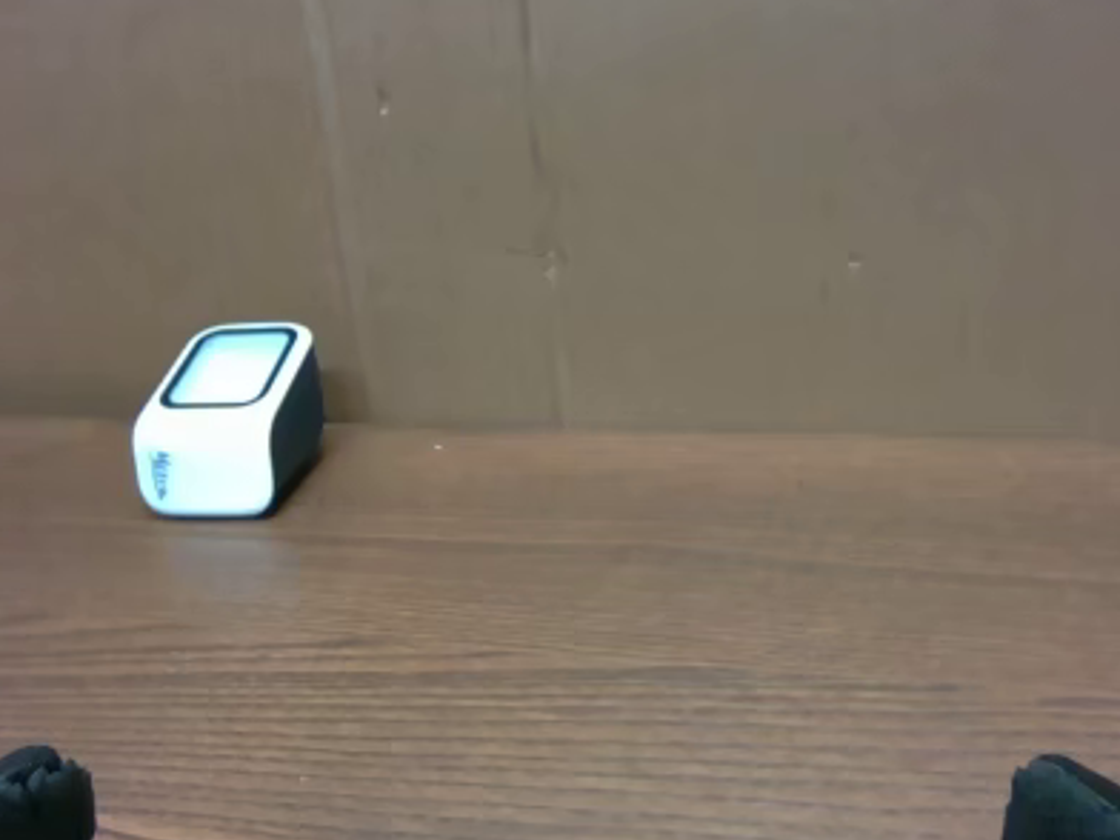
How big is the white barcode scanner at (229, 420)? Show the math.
Physical size ≈ 11.1 cm
Endpoints: (138, 420), (321, 420)
Size in pixels = 321 − 138 = 183 px
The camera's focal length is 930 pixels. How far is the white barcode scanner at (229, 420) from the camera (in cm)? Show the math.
Distance = focal length × physical size / size in pixels = 930 × 11.1 / 183 = 56.4 cm
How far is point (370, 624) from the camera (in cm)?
45.7
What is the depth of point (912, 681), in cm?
38.6
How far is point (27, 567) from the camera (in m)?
0.54
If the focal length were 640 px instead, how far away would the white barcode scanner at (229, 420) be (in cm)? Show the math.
Distance = focal length × physical size / size in pixels = 640 × 11.1 / 183 = 38.8 cm
